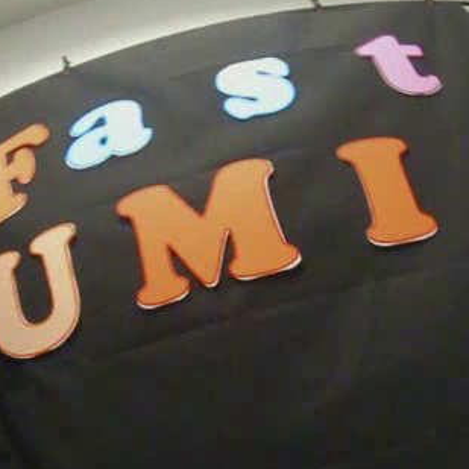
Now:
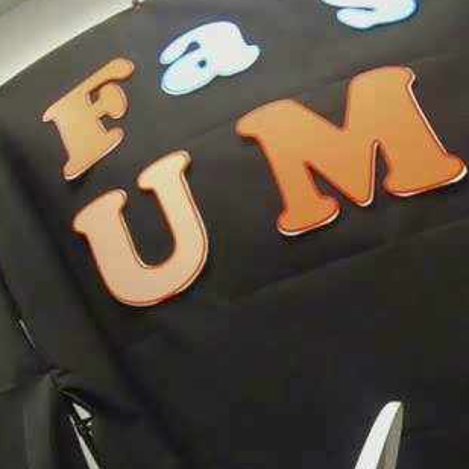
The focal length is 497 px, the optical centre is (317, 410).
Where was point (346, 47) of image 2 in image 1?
[224, 137]
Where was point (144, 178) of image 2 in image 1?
[36, 243]
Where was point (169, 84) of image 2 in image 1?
[72, 157]
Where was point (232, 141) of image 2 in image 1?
[112, 219]
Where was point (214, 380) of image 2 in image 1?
[74, 428]
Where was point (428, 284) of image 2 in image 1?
[257, 357]
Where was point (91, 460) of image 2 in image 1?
out of view
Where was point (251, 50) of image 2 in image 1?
[145, 133]
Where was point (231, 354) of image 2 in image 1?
[89, 407]
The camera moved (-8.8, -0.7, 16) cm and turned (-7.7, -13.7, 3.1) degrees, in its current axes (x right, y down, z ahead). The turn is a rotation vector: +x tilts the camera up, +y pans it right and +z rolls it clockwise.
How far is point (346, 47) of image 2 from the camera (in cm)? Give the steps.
Same point in image 1: (224, 137)
Lens distortion: too large to triangulate
Estimated depth ~ 72.4 cm
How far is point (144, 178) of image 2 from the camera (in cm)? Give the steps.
Same point in image 1: (36, 243)
Lens distortion: too large to triangulate
Estimated depth ~ 89.5 cm
